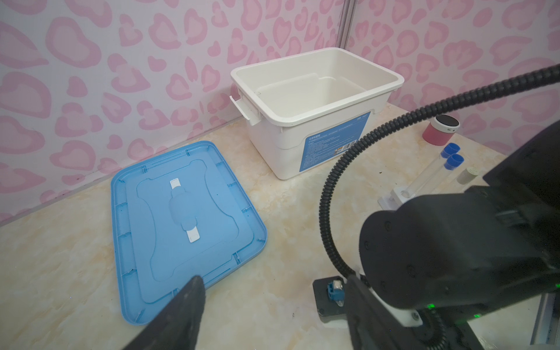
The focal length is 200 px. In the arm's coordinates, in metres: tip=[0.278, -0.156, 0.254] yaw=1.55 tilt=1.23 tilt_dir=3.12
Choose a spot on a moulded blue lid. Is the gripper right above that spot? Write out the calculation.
Moulded blue lid: at (189, 227)
Going straight down, the gripper lands at: (270, 345)
Offset right in the picture ≈ -0.158 m
Offset up in the picture ≈ 0.168 m
Picture right, in the arm's axes = (cos(yaw), sin(yaw)) = (cos(1.55), sin(1.55)) = (0.021, 1.000)
Picture up, in the arm's axes = (-sin(yaw), cos(yaw)) = (-1.000, 0.021)
Move = offset right × picture right + offset up × picture up = -0.158 × (0.021, 1.000) + 0.168 × (-1.000, 0.021) = (-0.171, -0.154) m
New position = tip + move = (0.278, -0.156) + (-0.171, -0.154) = (0.107, -0.310) m
Distance to move = √((-0.171)² + (-0.154)²) = 0.230 m
Lined up (within 0.02 m)? 0.230 ≥ 0.02, so no
